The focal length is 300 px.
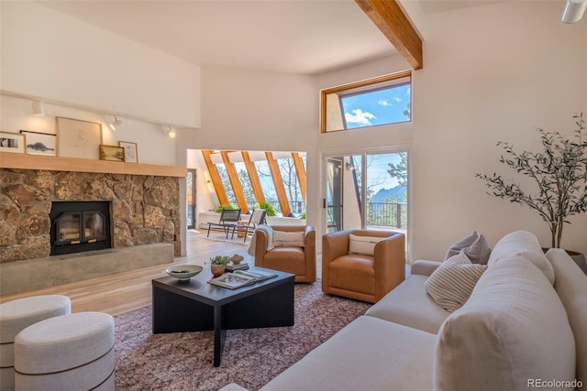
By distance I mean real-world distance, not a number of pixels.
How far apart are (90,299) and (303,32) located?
4.33m

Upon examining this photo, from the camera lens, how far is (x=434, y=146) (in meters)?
4.29

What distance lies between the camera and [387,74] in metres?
4.99

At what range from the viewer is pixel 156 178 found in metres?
5.27

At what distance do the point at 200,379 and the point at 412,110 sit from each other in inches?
172

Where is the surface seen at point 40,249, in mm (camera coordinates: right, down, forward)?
(-3351, 718, 3934)

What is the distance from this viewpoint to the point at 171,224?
546 centimetres

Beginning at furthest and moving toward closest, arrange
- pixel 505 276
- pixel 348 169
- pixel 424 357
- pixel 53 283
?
pixel 348 169 > pixel 53 283 > pixel 424 357 > pixel 505 276

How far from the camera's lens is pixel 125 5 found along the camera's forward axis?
3.68 meters

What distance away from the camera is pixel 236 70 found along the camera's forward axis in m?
5.68

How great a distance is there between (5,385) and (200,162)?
897 cm

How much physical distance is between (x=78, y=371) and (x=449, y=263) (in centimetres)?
236

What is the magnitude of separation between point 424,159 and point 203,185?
25.7ft

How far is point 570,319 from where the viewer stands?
971 mm

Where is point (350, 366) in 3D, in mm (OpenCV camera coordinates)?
(250, 748, 1294)

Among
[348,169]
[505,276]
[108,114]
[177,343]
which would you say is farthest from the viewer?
[348,169]

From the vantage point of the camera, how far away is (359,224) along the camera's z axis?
5508mm

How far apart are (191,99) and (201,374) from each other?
4840 mm

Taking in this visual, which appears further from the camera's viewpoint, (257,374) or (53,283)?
(53,283)

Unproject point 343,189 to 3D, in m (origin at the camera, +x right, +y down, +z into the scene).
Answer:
(0.98, -0.13, 5.79)

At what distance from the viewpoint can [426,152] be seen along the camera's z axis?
14.3 ft

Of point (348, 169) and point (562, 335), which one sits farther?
point (348, 169)

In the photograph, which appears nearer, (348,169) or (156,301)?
(156,301)
